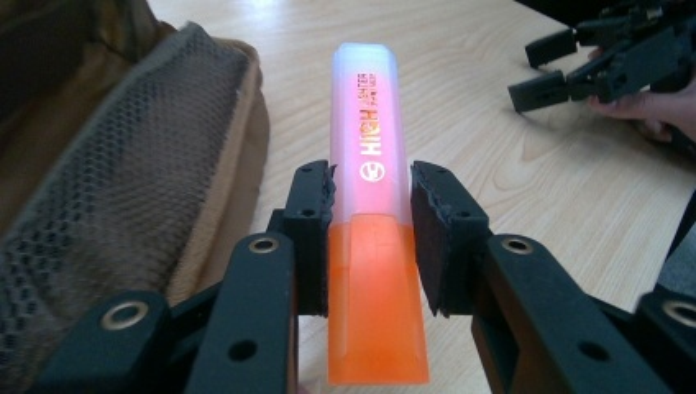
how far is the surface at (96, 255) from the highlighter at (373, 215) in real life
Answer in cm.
~9.1 centimeters.
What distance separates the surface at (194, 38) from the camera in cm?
~20.0 centimeters.
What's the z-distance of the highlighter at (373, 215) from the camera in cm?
~9.2 centimeters.
